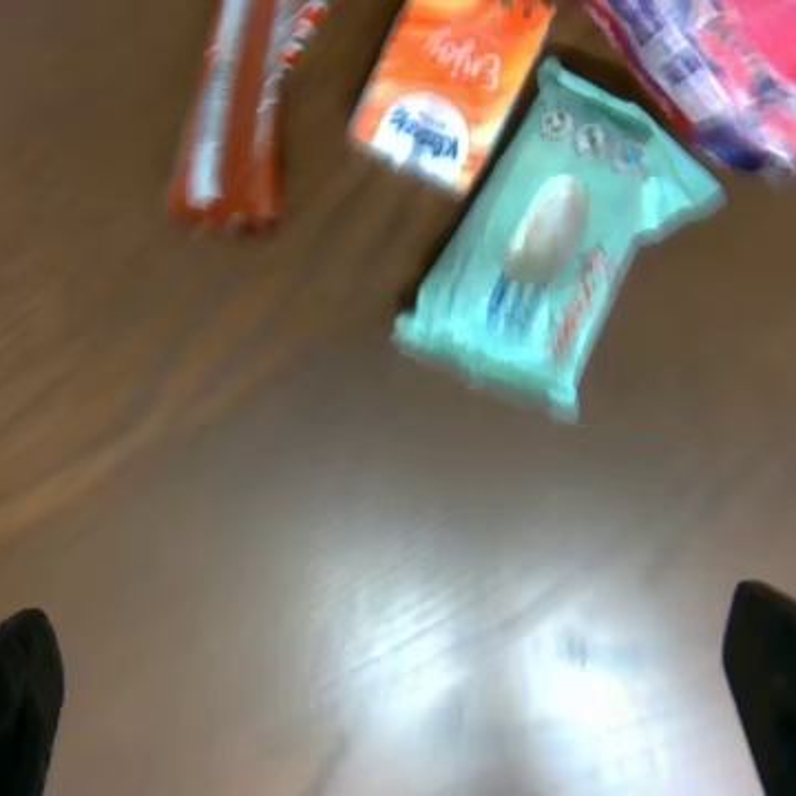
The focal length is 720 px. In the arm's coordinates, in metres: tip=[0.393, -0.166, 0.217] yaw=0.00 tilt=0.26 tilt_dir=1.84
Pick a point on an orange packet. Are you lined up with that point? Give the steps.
Orange packet: pixel (465, 43)
Where the gripper would land: (413, 383)
Offset right in the image ≈ 0.017 m
Offset up in the image ≈ 0.132 m
Image right, in the arm's axes = (cos(yaw), sin(yaw)) = (cos(0.00), sin(0.00)) = (1.000, 0.000)
Image up, in the arm's axes = (-sin(yaw), cos(yaw)) = (0.000, 1.000)
Move = offset right × image right + offset up × image up = 0.017 × (1.000, 0.000) + 0.132 × (0.000, 1.000) = (0.017, 0.132) m
Target = tip + move = (0.393, -0.166) + (0.017, 0.132) = (0.410, -0.034) m
Length of the move = √(0.017² + 0.132²) = 0.133 m
Lined up (within 0.02 m)? 0.133 ≥ 0.02, so no
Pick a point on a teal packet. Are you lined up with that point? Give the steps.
Teal packet: pixel (598, 186)
Where the gripper would land: (413, 383)
Offset right in the image ≈ 0.066 m
Offset up in the image ≈ 0.080 m
Image right, in the arm's axes = (cos(yaw), sin(yaw)) = (cos(0.00), sin(0.00)) = (1.000, 0.000)
Image up, in the arm's axes = (-sin(yaw), cos(yaw)) = (0.000, 1.000)
Move = offset right × image right + offset up × image up = 0.066 × (1.000, 0.000) + 0.080 × (0.000, 1.000) = (0.066, 0.080) m
Target = tip + move = (0.393, -0.166) + (0.066, 0.080) = (0.459, -0.086) m
Length of the move = √(0.066² + 0.080²) = 0.104 m
Lined up (within 0.02 m)? 0.104 ≥ 0.02, so no
